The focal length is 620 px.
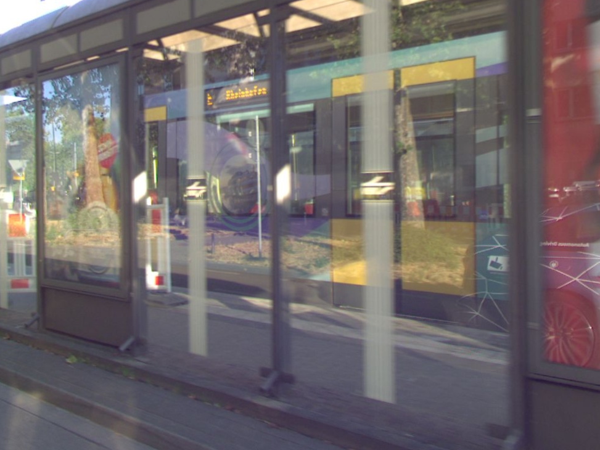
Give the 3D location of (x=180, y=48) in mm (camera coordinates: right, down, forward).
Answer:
(-934, -1349, 4696)

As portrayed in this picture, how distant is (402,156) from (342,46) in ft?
7.56

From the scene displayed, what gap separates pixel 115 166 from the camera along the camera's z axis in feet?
15.0

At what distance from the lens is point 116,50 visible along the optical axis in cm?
450

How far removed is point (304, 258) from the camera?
679 cm

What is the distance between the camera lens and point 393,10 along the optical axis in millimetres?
3028

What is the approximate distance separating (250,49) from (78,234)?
2336 mm

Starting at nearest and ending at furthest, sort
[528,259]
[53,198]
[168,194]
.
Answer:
[528,259]
[168,194]
[53,198]

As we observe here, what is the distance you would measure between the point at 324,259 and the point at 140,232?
2642 mm

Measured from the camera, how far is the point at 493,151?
5.55m

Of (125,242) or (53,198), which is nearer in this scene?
(125,242)

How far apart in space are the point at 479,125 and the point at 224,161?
3.12 metres

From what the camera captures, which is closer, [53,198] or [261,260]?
[53,198]

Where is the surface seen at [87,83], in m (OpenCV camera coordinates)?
(-1.71, -1.11, 4.75)

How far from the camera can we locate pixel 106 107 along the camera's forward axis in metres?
4.59

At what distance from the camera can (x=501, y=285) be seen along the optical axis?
5.54 metres

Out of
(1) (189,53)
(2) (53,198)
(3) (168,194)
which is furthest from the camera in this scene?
(2) (53,198)

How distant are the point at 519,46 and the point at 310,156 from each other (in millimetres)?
4027

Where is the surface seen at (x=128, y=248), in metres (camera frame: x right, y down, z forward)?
(-1.27, 0.17, 4.46)

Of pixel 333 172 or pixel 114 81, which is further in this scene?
pixel 114 81

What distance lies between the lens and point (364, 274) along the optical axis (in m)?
6.24

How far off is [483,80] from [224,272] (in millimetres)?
3674

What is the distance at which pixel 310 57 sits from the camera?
17.5ft
